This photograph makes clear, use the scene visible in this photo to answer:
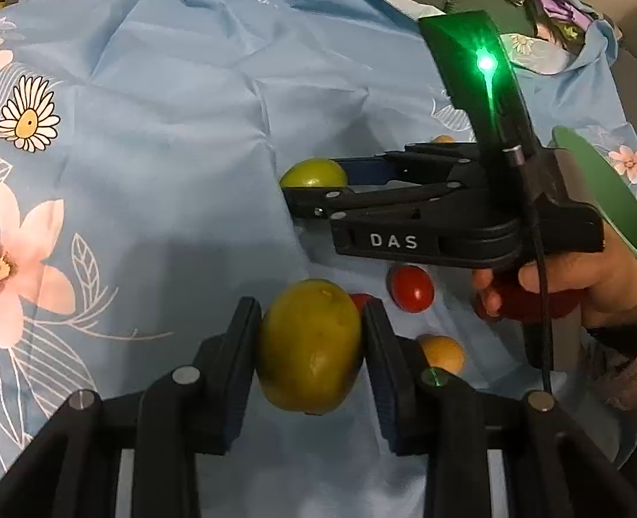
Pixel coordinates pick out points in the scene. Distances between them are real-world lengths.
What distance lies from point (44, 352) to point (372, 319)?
0.148m

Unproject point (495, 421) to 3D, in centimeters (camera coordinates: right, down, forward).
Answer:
(4.0, 3.8, 6.9)

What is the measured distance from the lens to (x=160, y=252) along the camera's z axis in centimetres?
17.9

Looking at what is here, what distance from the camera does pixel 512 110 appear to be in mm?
113

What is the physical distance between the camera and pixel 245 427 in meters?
0.148

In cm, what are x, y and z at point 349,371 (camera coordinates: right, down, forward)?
(0.9, 3.3, 10.2)

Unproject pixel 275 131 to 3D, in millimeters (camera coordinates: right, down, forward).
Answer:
(-34, -99, 265)

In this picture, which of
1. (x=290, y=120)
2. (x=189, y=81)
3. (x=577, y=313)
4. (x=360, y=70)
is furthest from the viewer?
(x=360, y=70)

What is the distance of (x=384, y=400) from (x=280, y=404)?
3.3 centimetres

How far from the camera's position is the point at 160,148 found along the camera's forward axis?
198 millimetres

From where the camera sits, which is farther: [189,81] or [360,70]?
[360,70]

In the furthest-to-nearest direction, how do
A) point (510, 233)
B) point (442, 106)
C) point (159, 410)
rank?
point (442, 106), point (510, 233), point (159, 410)

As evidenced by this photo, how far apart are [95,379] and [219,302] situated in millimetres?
76

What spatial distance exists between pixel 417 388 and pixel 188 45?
34.5 cm

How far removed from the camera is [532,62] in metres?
0.577

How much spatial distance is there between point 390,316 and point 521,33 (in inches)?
31.03

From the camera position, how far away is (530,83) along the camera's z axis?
0.553 metres

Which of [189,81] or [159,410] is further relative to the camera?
[189,81]

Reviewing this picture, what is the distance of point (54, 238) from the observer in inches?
6.06

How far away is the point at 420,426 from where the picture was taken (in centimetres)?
7.0

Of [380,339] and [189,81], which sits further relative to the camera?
[189,81]

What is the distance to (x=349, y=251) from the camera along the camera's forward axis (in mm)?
160

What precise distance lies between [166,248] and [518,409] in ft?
0.576
